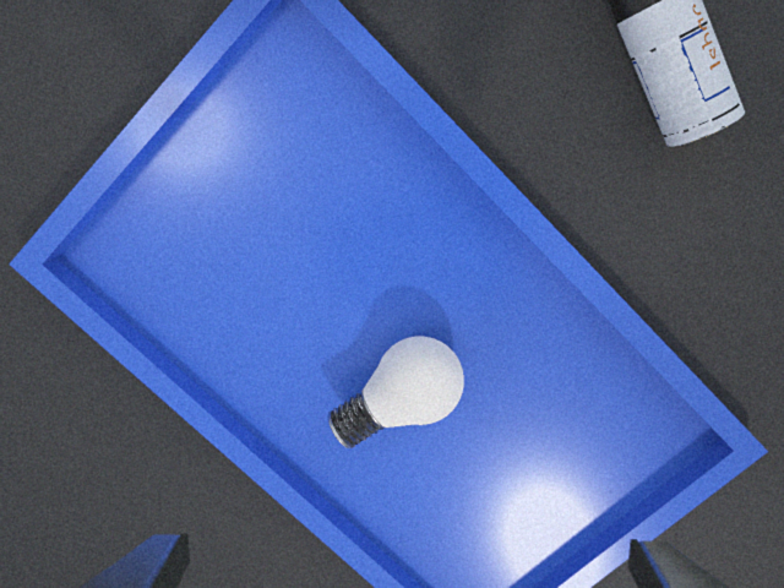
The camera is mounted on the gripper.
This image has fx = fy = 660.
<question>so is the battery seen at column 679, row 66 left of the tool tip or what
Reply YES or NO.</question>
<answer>NO.</answer>
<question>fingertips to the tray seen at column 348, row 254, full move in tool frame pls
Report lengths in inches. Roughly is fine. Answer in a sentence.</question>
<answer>To bring the fingertips to the tray seen at column 348, row 254, the gripper must move 1 in to the left, 1 in up and 4 in forward.</answer>
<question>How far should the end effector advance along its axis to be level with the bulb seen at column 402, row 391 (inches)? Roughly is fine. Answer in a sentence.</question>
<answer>Moving straight along its axis, the tool tip reaches the level of the bulb seen at column 402, row 391 after 3 in.</answer>
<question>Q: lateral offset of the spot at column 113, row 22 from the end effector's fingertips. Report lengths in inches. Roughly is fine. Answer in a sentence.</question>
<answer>Measured left/right from the fingertips, the spot at column 113, row 22 sits 3 in to the left.</answer>
